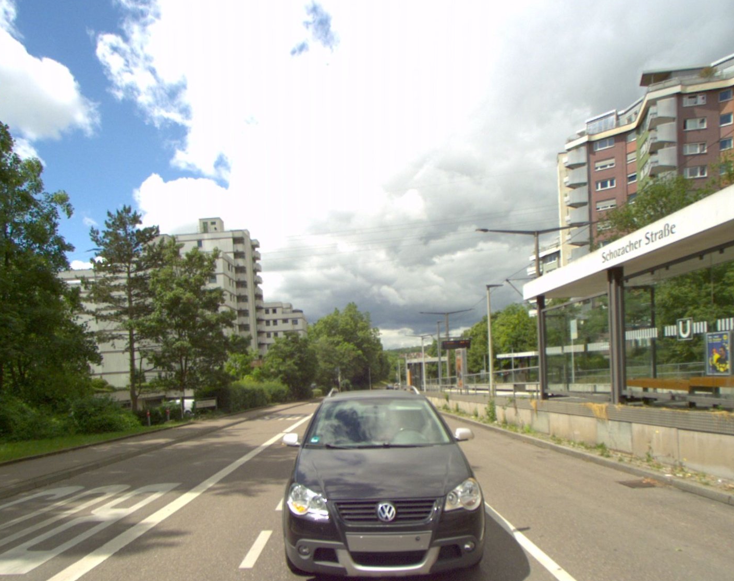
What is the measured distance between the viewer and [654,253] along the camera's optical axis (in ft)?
25.5

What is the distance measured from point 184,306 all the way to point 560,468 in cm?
2342

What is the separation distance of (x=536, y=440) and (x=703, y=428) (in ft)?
17.8

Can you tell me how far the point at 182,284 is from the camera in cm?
2513

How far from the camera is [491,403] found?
16.3m

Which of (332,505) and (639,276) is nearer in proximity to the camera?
(332,505)

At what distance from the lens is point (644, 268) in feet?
28.4

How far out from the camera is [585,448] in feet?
31.9

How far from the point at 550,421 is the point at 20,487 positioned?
11.4m

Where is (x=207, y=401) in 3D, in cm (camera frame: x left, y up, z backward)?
(906, -624, -2578)

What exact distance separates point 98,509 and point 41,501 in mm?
1377

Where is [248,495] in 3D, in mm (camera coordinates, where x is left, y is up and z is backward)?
(1895, -3223, -6995)

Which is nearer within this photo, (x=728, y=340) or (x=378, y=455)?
(x=378, y=455)

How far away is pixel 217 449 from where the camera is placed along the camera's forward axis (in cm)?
1277

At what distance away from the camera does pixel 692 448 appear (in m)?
6.69

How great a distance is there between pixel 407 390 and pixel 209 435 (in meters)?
33.5

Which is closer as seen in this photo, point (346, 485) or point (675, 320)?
point (346, 485)

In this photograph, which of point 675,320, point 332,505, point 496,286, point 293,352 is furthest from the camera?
point 293,352

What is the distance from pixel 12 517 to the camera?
5.97 meters

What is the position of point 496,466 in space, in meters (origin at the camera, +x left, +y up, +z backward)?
(-2.50, -3.40, -8.81)

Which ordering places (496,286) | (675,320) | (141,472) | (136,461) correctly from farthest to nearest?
(675,320) → (496,286) → (136,461) → (141,472)

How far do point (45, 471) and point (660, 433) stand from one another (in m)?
11.6

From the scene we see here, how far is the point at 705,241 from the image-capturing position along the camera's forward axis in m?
6.87
